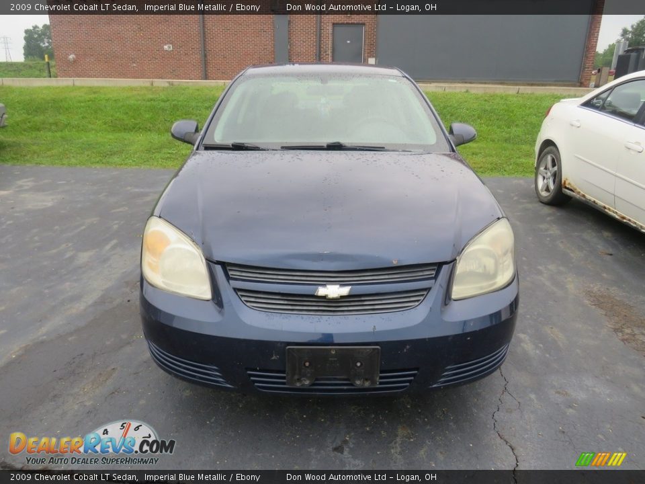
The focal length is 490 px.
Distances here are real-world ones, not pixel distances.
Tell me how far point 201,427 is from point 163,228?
0.91m

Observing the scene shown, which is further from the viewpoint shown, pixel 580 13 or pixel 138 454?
pixel 580 13

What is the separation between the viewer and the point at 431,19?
18266mm

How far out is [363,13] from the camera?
19062 mm

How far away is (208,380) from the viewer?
79.5 inches

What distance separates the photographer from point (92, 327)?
3.07 meters

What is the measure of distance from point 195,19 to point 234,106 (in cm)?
1839

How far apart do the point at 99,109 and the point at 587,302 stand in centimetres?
1130

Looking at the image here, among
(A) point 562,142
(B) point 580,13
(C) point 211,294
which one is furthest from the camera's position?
(B) point 580,13

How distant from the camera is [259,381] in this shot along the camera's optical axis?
6.45ft

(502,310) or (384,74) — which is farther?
(384,74)

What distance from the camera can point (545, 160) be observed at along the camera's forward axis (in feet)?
18.6

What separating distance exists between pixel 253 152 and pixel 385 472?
179 cm

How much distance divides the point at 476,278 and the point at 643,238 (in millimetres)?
3572

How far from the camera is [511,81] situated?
738 inches

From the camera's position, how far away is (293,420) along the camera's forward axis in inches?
90.0

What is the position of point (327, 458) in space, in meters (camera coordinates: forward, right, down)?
(2.08, 0.02, 0.91)

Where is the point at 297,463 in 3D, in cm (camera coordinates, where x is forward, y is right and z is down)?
(205, -10, 92)

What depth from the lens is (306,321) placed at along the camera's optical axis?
1.87 m

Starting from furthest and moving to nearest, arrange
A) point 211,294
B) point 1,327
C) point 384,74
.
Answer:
point 384,74 > point 1,327 > point 211,294

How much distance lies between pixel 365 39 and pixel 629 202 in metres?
17.0

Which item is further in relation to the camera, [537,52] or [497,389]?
[537,52]

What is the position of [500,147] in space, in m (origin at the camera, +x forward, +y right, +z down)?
(9.23, 3.33, -1.76)
